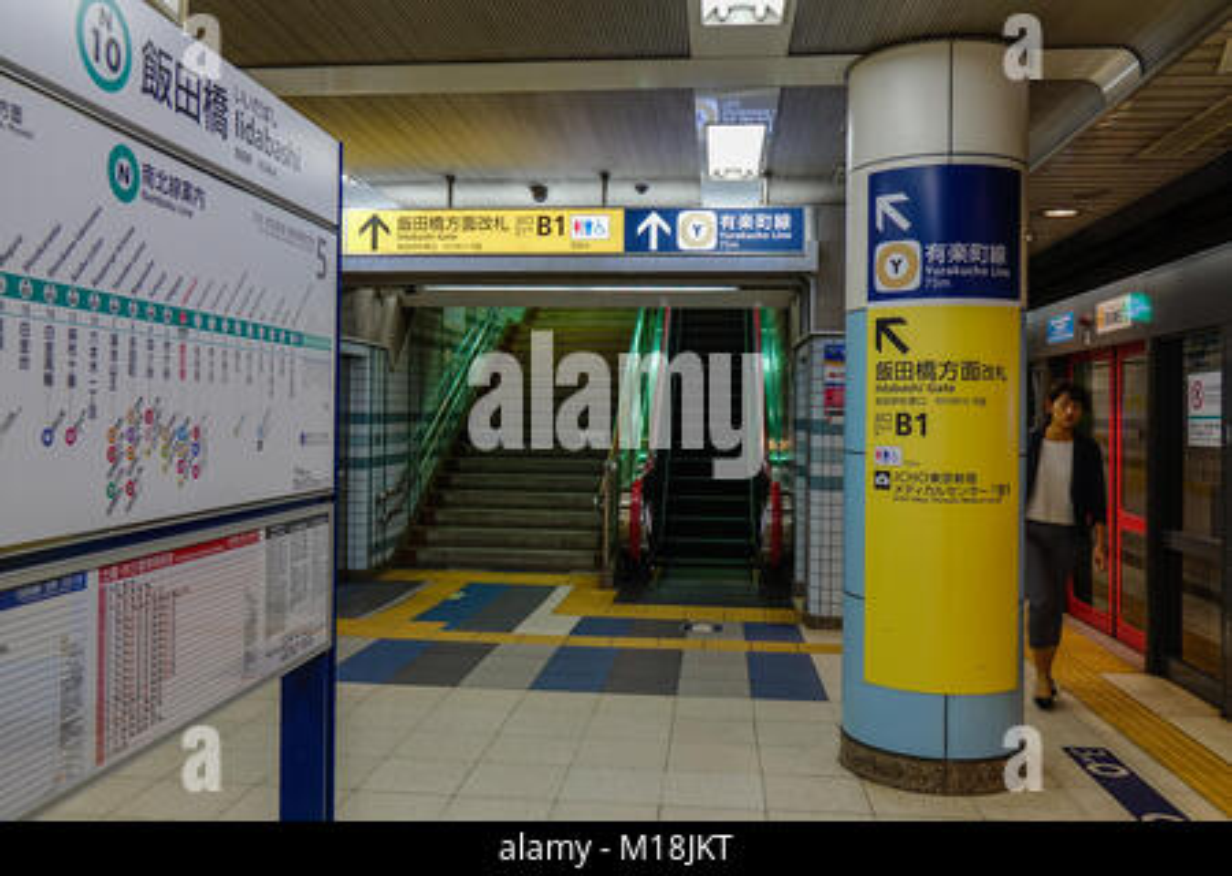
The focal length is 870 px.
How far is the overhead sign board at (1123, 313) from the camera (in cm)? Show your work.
Endpoints: (1094, 321), (1152, 304)
Actual size ≈ 38.6 cm
Size in pixels = √((1152 - 1094)² + (321 - 304)²) = 60 px
Depth = focal length · actual size / size in pixels = 870 · 38.6 / 60 = 559.7 cm
